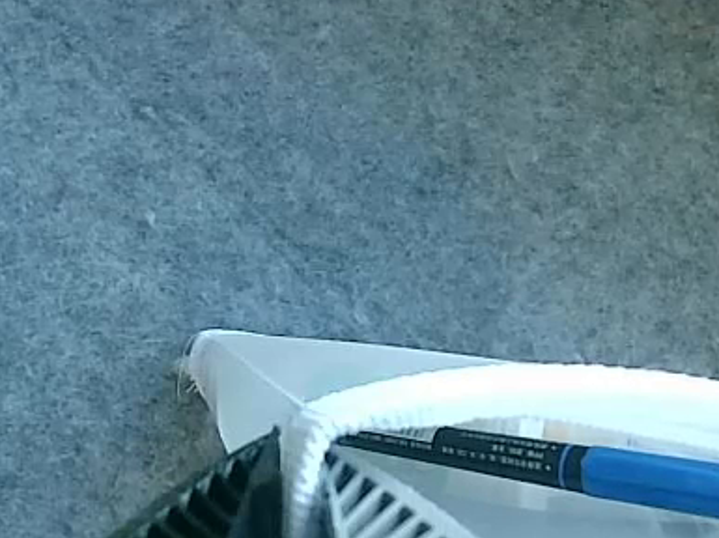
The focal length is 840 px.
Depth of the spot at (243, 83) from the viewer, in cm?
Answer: Roughly 35.9 centimetres
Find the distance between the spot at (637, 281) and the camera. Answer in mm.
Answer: Roughly 375 millimetres
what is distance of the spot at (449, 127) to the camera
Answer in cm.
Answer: Roughly 37.6 centimetres
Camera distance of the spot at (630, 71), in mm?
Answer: Roughly 408 millimetres
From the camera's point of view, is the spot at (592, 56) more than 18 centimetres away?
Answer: Yes
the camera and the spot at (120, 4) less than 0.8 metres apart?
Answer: Yes
